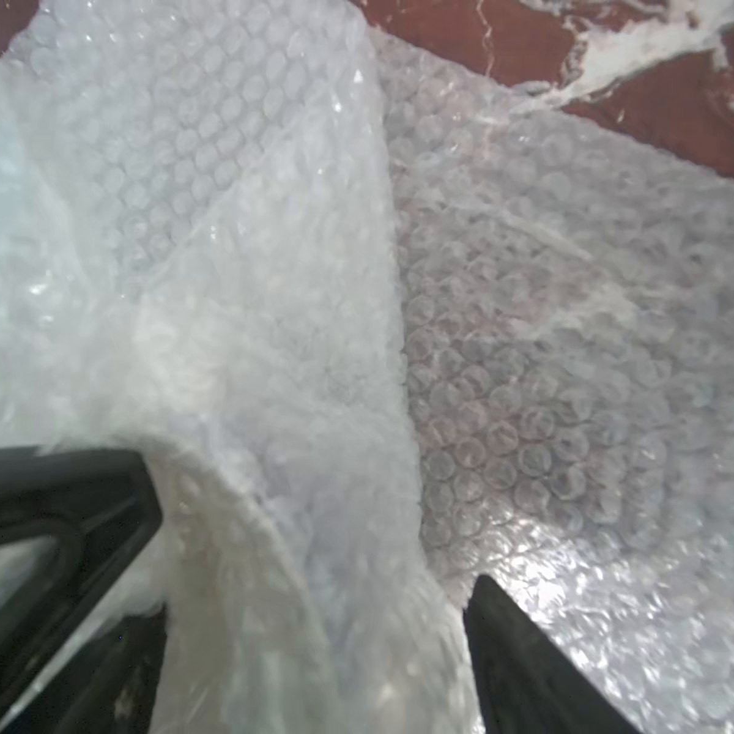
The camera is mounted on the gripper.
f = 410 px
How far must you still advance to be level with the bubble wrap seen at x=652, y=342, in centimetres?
Around 4.4 cm forward.

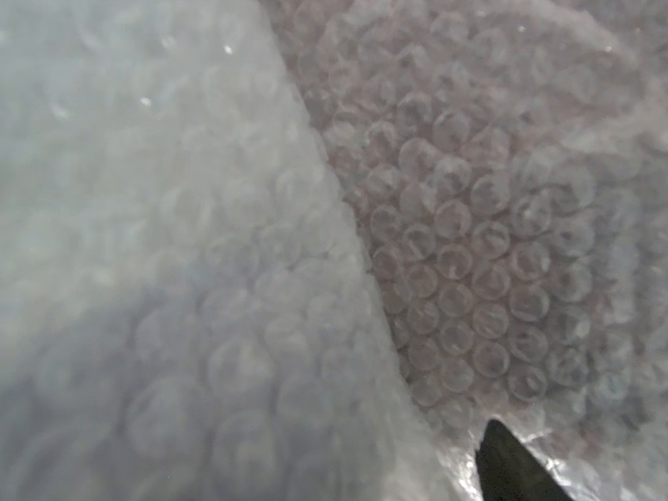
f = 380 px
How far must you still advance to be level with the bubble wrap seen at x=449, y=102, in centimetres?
Around 3.8 cm forward.

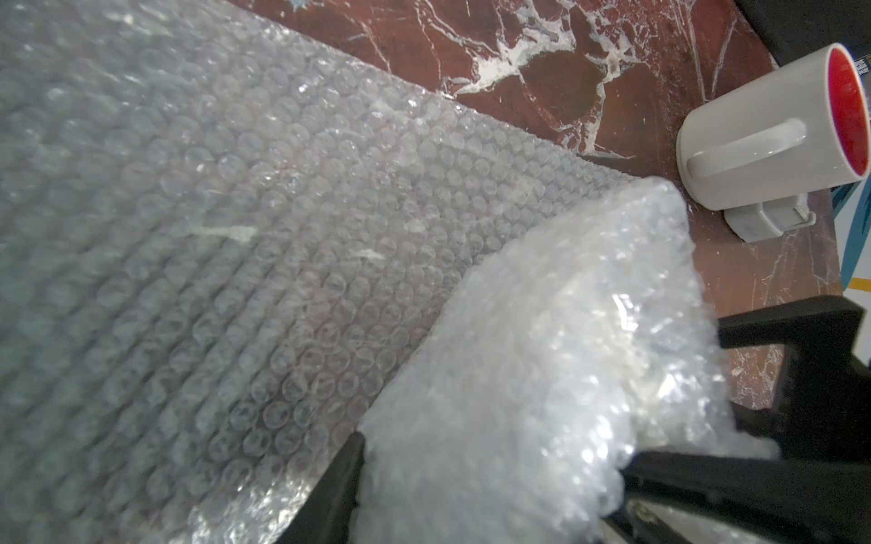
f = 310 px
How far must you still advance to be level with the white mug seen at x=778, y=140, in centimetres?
Around 13.7 cm forward.

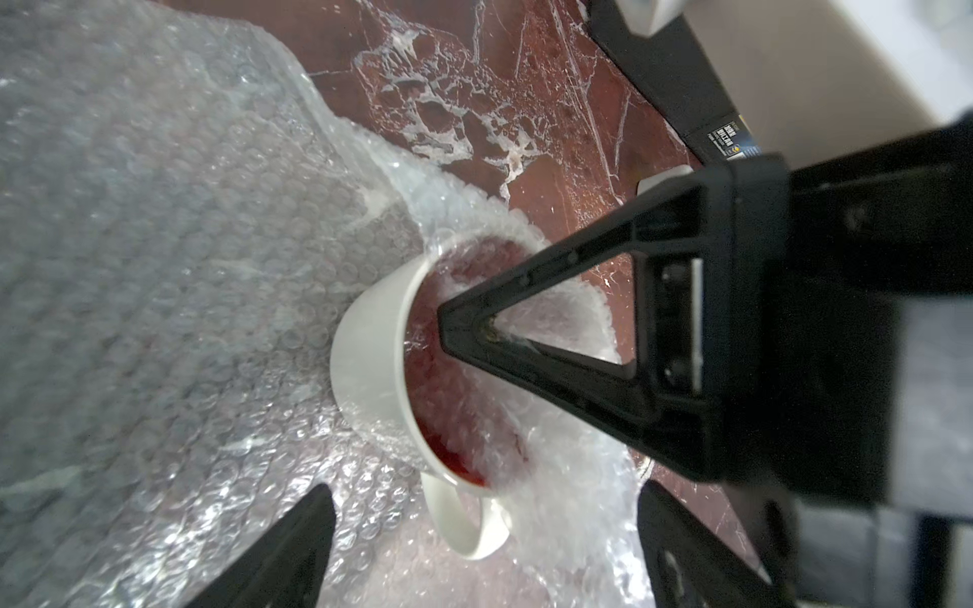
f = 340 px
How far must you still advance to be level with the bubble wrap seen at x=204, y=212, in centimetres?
Around 8.0 cm forward.

